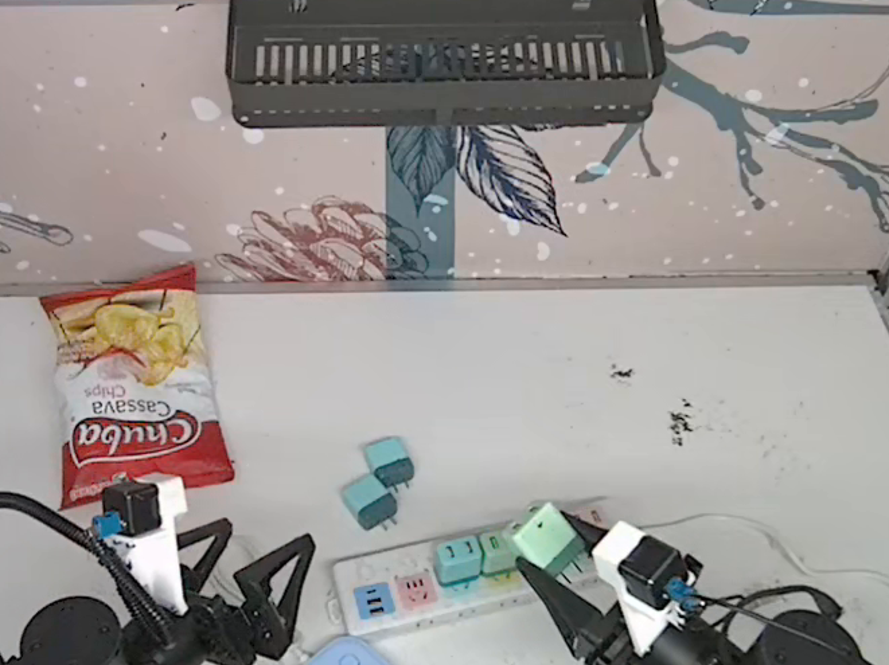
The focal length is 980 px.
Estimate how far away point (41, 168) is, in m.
1.147
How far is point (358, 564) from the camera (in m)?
0.953
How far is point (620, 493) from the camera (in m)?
1.018
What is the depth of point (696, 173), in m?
1.164
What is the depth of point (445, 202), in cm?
119.6
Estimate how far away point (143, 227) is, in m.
1.219
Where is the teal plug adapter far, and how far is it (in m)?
(389, 456), 1.045 m
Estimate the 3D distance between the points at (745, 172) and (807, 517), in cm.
41.5
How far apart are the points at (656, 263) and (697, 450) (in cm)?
29.3
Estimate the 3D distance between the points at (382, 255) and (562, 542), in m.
0.629
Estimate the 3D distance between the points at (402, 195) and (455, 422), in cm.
29.3
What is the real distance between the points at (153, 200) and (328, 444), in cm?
37.3
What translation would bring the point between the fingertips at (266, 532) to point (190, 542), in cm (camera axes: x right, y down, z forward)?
-5.9, 0.7, 0.1
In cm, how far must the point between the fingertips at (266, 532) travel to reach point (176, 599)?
10.6
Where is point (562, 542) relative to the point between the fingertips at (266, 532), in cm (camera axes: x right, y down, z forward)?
21.5, -0.3, -5.6
